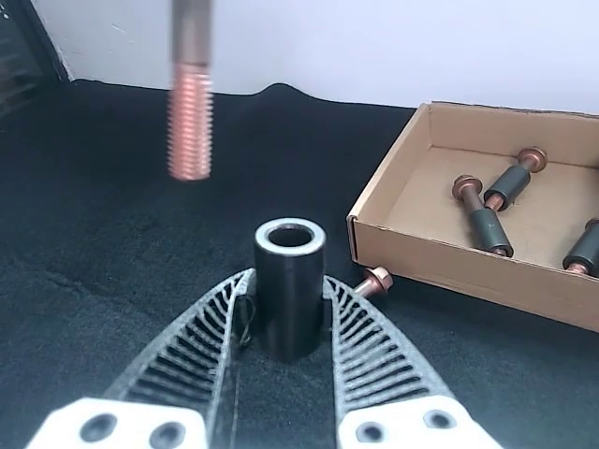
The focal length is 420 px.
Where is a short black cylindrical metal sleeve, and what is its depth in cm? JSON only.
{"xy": [282, 325], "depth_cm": 12.2}
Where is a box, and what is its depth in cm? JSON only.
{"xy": [452, 139], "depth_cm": 35.1}
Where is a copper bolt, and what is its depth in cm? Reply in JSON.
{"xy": [377, 282], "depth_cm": 24.9}
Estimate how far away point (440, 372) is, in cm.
21.9
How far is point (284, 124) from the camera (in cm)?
43.6
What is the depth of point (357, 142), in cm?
39.0
